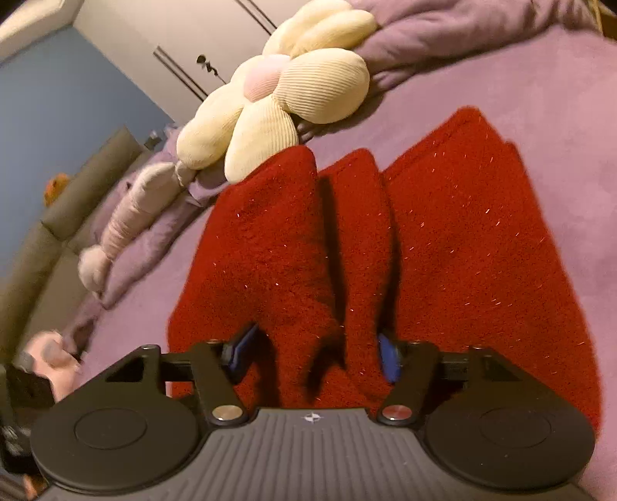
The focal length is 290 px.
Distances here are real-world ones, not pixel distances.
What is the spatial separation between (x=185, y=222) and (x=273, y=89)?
1.277 feet

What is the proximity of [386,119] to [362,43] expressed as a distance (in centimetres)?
18.5

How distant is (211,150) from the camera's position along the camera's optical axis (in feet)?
1.803

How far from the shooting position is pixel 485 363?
76 mm

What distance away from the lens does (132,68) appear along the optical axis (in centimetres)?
170.2

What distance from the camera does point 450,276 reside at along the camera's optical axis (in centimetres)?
13.3

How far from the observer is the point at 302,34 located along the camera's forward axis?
48.0cm

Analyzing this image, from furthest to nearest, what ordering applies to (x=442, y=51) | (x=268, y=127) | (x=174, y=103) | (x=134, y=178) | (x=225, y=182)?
(x=174, y=103), (x=134, y=178), (x=225, y=182), (x=268, y=127), (x=442, y=51)

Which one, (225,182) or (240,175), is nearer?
(240,175)

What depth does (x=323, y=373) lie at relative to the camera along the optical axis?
124mm

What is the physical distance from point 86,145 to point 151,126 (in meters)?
0.621

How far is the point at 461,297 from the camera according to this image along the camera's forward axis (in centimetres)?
12.2

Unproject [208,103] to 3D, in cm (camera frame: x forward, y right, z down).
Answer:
(60.7, -26.1, -39.6)

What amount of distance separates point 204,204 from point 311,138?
306mm

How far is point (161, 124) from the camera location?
2.051 meters

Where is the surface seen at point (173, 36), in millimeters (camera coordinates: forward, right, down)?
(1482, -1055, -1712)

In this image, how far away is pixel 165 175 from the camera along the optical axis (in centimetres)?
60.1

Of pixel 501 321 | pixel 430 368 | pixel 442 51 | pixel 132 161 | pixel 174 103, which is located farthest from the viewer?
pixel 174 103

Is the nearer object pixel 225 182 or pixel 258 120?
pixel 258 120

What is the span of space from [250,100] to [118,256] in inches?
24.73

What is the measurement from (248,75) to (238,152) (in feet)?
0.792

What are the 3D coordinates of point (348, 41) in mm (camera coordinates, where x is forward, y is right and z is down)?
(396, 62, -388)

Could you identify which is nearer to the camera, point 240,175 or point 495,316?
point 495,316
